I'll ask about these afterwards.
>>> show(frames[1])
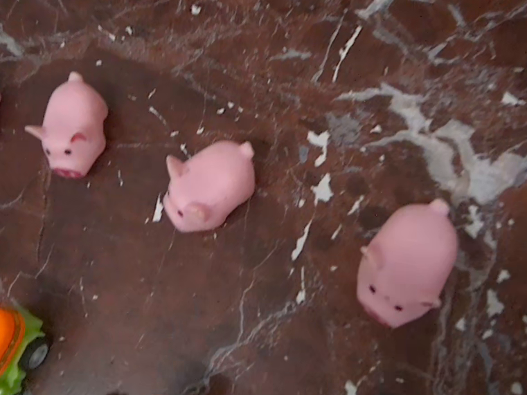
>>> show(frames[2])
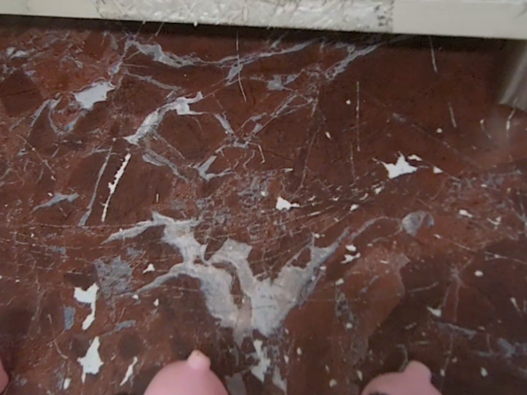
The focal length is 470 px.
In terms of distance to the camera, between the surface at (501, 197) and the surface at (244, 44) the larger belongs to the surface at (244, 44).
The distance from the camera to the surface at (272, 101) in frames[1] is 24.1 cm.
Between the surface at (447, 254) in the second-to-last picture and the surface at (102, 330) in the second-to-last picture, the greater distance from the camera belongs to the surface at (102, 330) in the second-to-last picture.
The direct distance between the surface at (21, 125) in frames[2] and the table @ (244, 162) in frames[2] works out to 12.4 cm.
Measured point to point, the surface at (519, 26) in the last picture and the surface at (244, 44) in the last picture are 12.9 cm apart.
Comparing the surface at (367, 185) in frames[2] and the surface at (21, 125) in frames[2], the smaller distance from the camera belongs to the surface at (367, 185) in frames[2].
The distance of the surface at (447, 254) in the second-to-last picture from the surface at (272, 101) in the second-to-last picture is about 10.9 cm.
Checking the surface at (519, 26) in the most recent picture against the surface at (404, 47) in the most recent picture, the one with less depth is the surface at (519, 26) in the most recent picture.
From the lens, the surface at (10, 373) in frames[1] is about 21.7 cm away.
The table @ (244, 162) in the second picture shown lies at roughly 21.0 cm from the camera.
